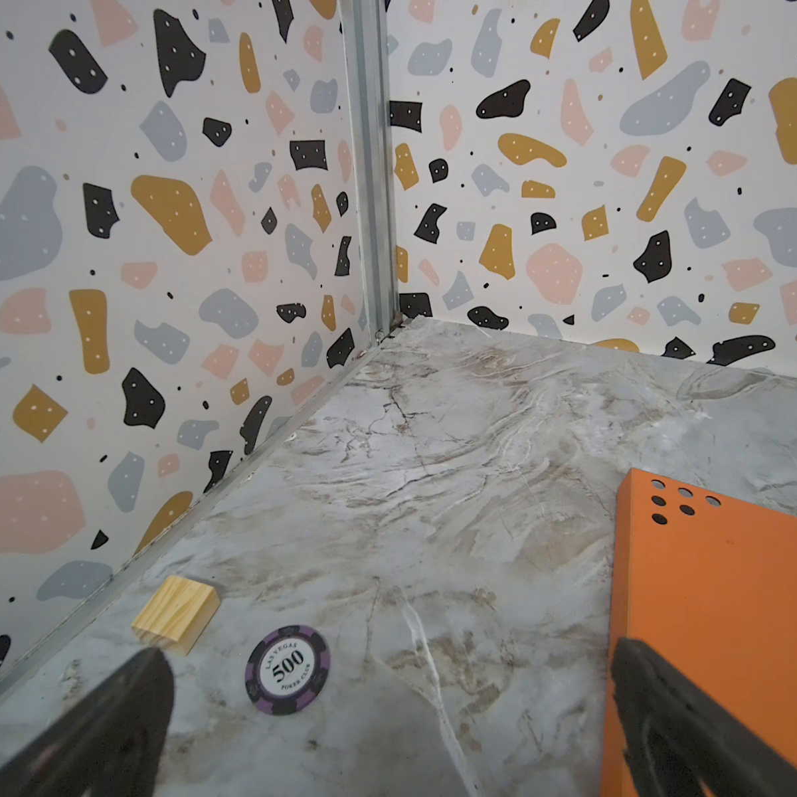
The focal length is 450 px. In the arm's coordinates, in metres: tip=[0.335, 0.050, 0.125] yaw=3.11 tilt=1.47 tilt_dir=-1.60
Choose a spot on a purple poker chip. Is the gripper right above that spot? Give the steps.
Purple poker chip: at (289, 669)
Going straight down, the gripper lands: below the picture
Offset right in the picture ≈ -0.053 m
Offset up in the picture ≈ 0.069 m
Picture right, in the arm's axes = (cos(yaw), sin(yaw)) = (cos(3.11), sin(3.11)) = (-1.000, 0.032)
Picture up, in the arm's axes = (-sin(yaw), cos(yaw)) = (-0.032, -1.000)
Move = offset right × picture right + offset up × picture up = -0.053 × (-1.000, 0.032) + 0.069 × (-0.032, -1.000) = (0.051, -0.071) m
Goal = tip + move = (0.335, 0.050) + (0.051, -0.071) = (0.386, -0.021) m
Distance to move = √(0.051² + (-0.071)²) = 0.087 m
Lined up (within 0.02 m)? 0.087 ≥ 0.02, so no
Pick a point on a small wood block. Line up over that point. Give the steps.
Small wood block: at (176, 613)
Going straight down, the gripper lands: below the picture
Offset right in the picture ≈ -0.115 m
Offset up in the picture ≈ 0.093 m
Picture right, in the arm's axes = (cos(yaw), sin(yaw)) = (cos(3.11), sin(3.11)) = (-1.000, 0.032)
Picture up, in the arm's axes = (-sin(yaw), cos(yaw)) = (-0.032, -1.000)
Move = offset right × picture right + offset up × picture up = -0.115 × (-1.000, 0.032) + 0.093 × (-0.032, -1.000) = (0.112, -0.097) m
Goal = tip + move = (0.335, 0.050) + (0.112, -0.097) = (0.447, -0.047) m
Distance to move = √(0.112² + (-0.097)²) = 0.148 m
Lined up before the move (within 0.02 m)? 0.148 ≥ 0.02, so no
